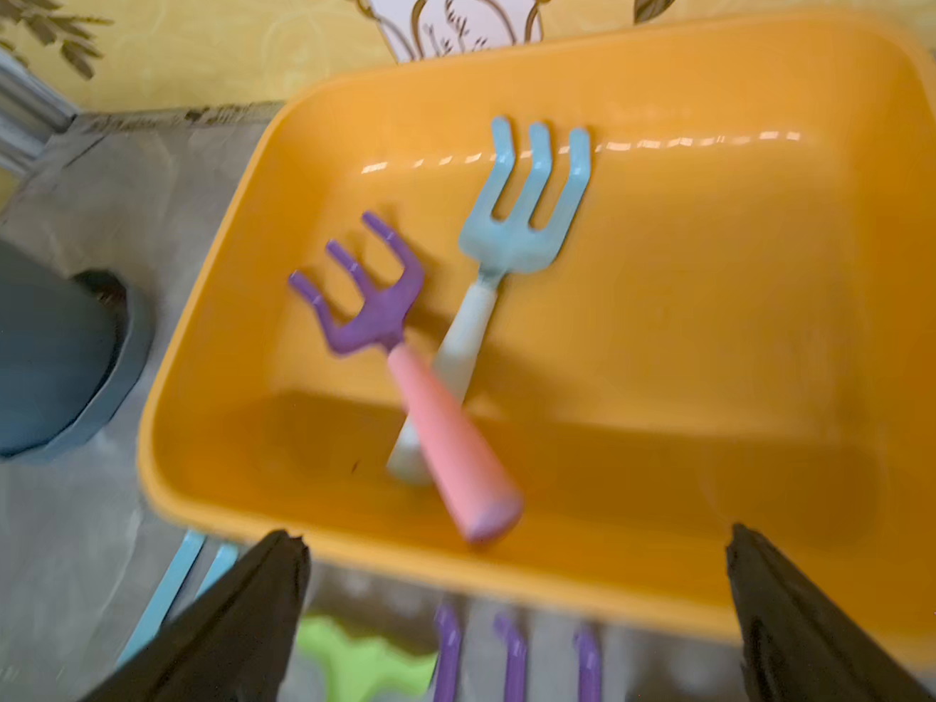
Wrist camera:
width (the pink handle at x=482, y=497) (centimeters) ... 2.3
